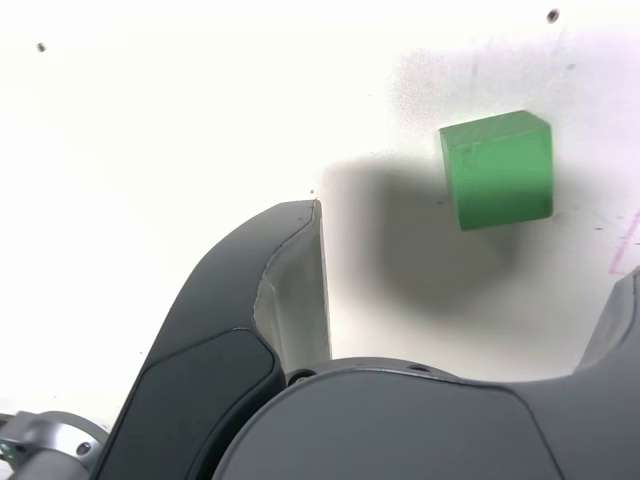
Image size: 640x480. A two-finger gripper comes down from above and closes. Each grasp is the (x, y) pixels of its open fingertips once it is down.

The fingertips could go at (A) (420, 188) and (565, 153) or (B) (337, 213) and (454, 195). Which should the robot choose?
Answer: A

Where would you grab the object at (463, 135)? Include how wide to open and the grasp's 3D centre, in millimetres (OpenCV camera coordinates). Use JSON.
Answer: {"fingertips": [[424, 176], [559, 148]], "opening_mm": 62, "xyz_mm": [84, -38, 189]}

